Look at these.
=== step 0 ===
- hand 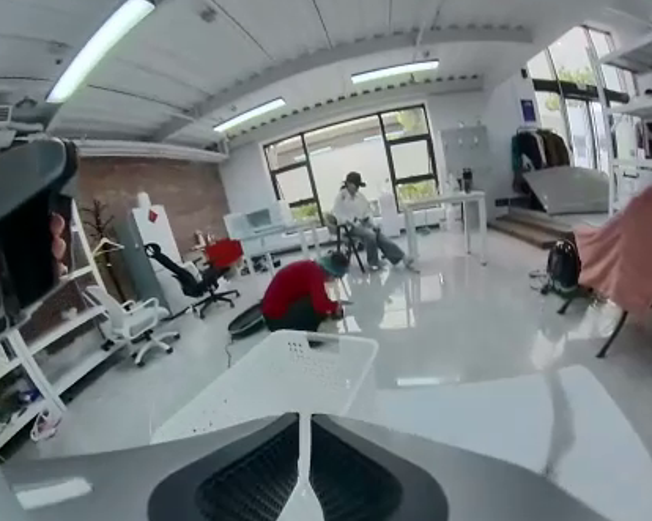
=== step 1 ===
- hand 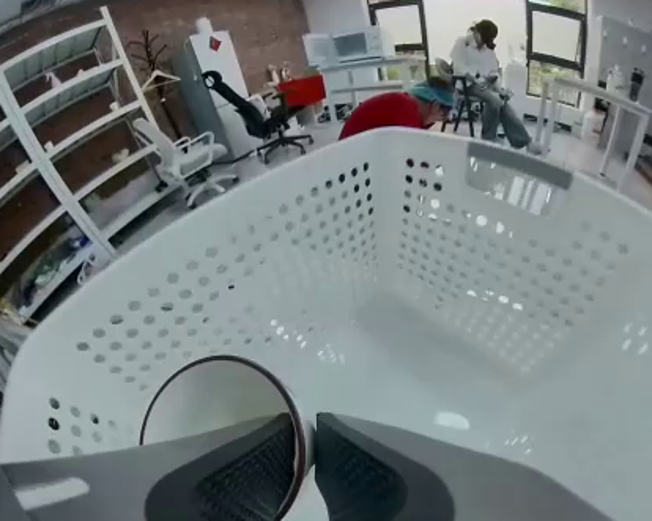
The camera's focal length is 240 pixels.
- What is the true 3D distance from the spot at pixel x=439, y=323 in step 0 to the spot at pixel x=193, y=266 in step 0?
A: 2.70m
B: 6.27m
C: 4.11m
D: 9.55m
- A
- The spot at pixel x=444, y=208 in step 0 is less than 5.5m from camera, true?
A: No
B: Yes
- B
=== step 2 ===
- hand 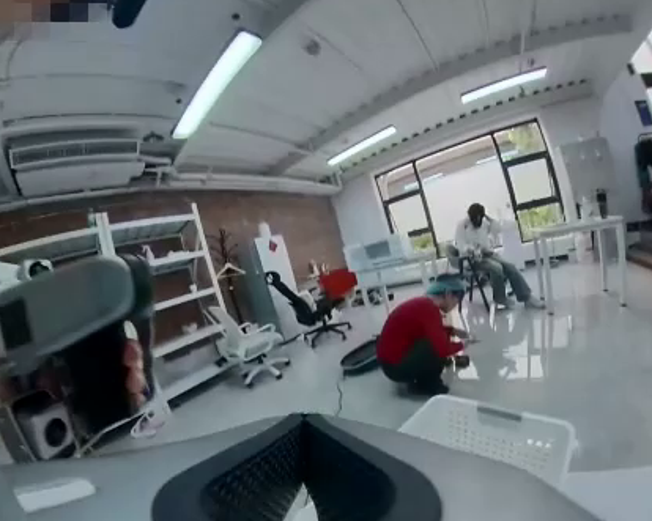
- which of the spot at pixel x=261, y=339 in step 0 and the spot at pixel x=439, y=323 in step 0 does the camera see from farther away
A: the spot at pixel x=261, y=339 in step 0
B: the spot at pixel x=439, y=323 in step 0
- A
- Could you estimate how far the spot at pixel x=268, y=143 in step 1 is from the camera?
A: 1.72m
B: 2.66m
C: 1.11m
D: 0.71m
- B
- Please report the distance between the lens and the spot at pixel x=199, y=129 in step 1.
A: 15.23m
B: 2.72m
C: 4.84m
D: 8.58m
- B
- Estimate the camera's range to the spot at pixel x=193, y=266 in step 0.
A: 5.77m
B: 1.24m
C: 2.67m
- C
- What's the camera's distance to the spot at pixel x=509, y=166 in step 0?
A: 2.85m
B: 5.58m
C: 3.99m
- C
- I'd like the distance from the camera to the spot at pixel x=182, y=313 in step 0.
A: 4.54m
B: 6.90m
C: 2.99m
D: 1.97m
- C
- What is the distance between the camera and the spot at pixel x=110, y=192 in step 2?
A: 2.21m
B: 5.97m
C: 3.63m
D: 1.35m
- A
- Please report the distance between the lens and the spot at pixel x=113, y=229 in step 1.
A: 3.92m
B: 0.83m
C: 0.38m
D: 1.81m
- D
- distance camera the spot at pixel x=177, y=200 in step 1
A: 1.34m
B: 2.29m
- B
